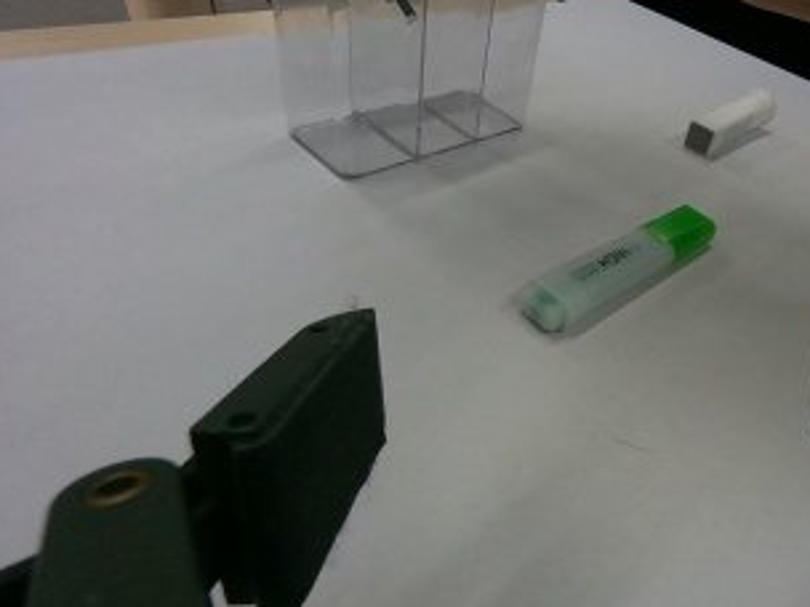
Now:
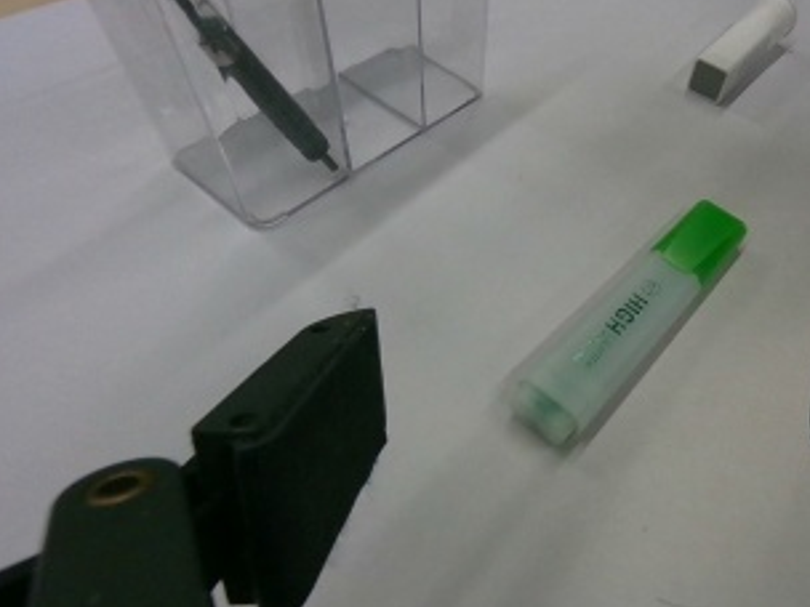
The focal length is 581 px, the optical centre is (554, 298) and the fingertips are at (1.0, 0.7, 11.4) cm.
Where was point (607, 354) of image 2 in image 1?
[595, 277]
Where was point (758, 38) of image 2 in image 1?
[742, 114]
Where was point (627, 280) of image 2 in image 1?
[617, 242]
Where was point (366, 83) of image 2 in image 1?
[437, 109]
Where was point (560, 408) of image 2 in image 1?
[556, 301]
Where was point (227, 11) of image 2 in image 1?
[360, 54]
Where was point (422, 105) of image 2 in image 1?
[477, 126]
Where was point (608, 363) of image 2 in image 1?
[595, 283]
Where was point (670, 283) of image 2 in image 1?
[650, 246]
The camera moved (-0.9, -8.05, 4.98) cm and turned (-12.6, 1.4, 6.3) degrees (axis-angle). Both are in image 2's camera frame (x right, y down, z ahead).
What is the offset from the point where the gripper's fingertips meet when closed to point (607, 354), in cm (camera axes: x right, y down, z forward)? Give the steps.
Same point in image 1: (595, 277)
Lens distortion: small
Corrected for the turn = (595, 277) rotated by (12.6, -1.4, -6.3) degrees = (572, 142)
Shift in y = 142 − 354 = -212 px
Pixels from centre = 142 − 298 = -156 px
Depth = (focal length × move down − pixels from centre × move ahead) / shift = (581 × (-8.05) − (-156) × 4.98) / (-212) = (-4677.05 − (-776.88)) / (-212) = -3900.17 / (-212) = 18.4 cm
Right of the camera = (x − centre x) × depth / focal length = (607 − 554) × 18.4 / 581 = 1.7 cm
Down from the camera = (y − centre y) × depth / focal length = (354 − 298) × 18.4 / 581 = 1.8 cm
Offset = (right, down, depth) − fingertips = (1.7, 1.8, 18.4) − (1.0, 0.7, 11.4) = (0.7, 1.1, 7.0) cm
Is that point where the fingertips would close? no
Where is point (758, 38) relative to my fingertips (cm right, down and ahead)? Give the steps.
Same point in image 1: (742, 114)
Lens distortion: small
Corrected for the turn = (742, 114) rotated by (12.6, -1.4, -6.3) degrees = (715, -59)
Shift in y = -59 − 38 = -97 px
Pixels from centre = -59 − 298 = -357 px
Depth = (focal length × move down − pixels from centre × move ahead) / shift = (581 × (-8.05) − (-357) × 4.98) / (-97) = (-4677.05 − (-1777.86)) / (-97) = -2899.19 / (-97) = 29.9 cm
Right of the camera ≈ 10.6 cm
Down from the camera ≈ -13.5 cm
Offset = (right, down, depth) − fingertips = (10.6, -13.5, 29.9) − (1.0, 0.7, 11.4) = (9.6, -14.2, 18.5) cm
Is that point where the fingertips would close? no
